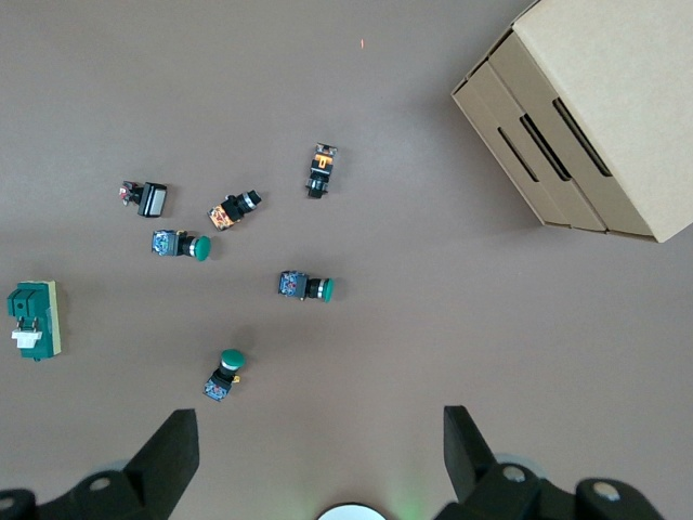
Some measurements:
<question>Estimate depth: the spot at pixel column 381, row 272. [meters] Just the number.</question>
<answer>0.650</answer>
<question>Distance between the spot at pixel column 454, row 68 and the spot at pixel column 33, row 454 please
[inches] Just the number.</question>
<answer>36.4</answer>
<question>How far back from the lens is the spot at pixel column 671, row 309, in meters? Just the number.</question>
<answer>0.651</answer>
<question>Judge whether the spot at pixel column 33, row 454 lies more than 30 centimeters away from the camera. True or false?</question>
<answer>True</answer>
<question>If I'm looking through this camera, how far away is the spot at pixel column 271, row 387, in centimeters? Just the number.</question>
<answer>68.2</answer>
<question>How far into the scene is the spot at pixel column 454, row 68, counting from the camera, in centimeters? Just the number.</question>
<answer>60.2</answer>
